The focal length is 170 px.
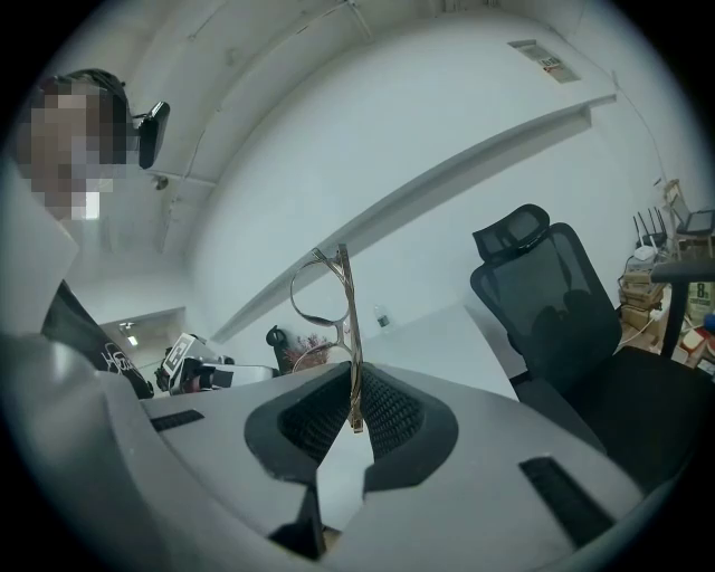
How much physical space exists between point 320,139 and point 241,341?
7.508ft

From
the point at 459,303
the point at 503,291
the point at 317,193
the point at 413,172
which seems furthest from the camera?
the point at 317,193

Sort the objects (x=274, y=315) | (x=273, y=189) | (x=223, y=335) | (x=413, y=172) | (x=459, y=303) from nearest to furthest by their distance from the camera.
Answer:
(x=413, y=172), (x=459, y=303), (x=273, y=189), (x=274, y=315), (x=223, y=335)

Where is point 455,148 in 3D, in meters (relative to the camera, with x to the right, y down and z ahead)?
(0.512, -0.711, 0.675)

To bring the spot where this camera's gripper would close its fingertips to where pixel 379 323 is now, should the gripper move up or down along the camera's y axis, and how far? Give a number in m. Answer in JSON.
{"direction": "down", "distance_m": 0.210}

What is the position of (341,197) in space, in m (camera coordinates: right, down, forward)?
(-0.100, -0.516, 0.949)

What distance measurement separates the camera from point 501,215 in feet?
2.479

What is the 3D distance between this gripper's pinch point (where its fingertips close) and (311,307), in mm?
1271

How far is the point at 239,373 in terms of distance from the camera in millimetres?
150

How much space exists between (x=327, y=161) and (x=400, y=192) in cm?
52.3

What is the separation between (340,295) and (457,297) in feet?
2.537

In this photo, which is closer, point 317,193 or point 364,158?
point 364,158

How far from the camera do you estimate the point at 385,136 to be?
0.800 meters

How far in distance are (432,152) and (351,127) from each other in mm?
553

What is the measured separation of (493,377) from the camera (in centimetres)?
29.7

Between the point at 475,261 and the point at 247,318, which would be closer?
the point at 475,261

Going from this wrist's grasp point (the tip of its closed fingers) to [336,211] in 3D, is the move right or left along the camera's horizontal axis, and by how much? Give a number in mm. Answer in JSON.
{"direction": "left", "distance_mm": 121}

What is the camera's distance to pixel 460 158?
72.5cm

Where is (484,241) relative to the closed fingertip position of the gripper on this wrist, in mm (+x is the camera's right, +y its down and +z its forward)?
(515, -218, 471)

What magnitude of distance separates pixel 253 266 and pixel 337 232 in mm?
855

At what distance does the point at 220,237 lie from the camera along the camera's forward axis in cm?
149.5

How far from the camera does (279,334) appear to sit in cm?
137.5

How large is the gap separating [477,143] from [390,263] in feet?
2.798

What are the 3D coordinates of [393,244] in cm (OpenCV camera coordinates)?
(22.2, -24.0, 101.9)

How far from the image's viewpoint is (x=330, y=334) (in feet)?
4.210

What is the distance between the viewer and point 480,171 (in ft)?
2.495

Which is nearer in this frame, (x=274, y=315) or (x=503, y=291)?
(x=503, y=291)
